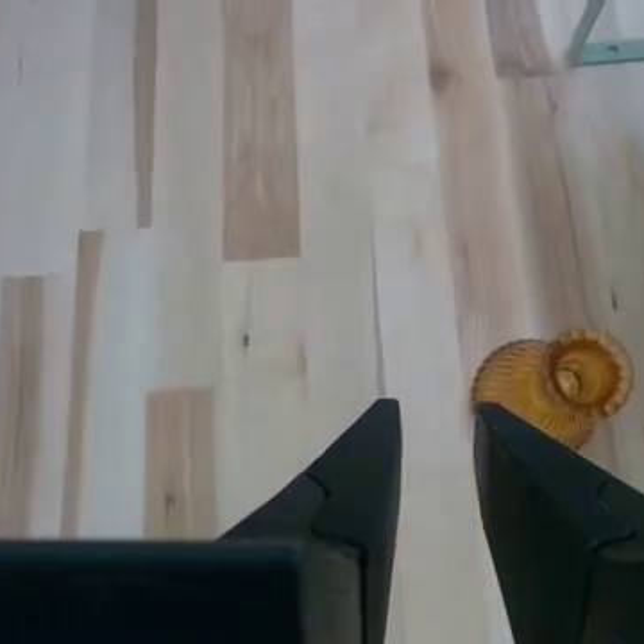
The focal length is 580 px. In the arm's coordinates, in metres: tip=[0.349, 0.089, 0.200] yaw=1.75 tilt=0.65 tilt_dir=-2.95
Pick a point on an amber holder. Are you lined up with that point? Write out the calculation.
Amber holder: at (553, 383)
Spot straight below the gripper: (406, 470)
Offset right in the image ≈ 0.057 m
Offset up in the image ≈ 0.031 m
Image right, in the arm's axes = (cos(yaw), sin(yaw)) = (cos(1.75), sin(1.75)) = (-0.178, 0.984)
Image up, in the arm's axes = (-sin(yaw), cos(yaw)) = (-0.984, -0.178)
Move = offset right × image right + offset up × image up = 0.057 × (-0.178, 0.984) + 0.031 × (-0.984, -0.178) = (-0.041, 0.051) m
Target = tip + move = (0.349, 0.089) + (-0.041, 0.051) = (0.308, 0.140) m
Distance to move = √((-0.041)² + 0.051²) = 0.065 m
Lined up (within 0.02 m)? 0.065 ≥ 0.02, so no
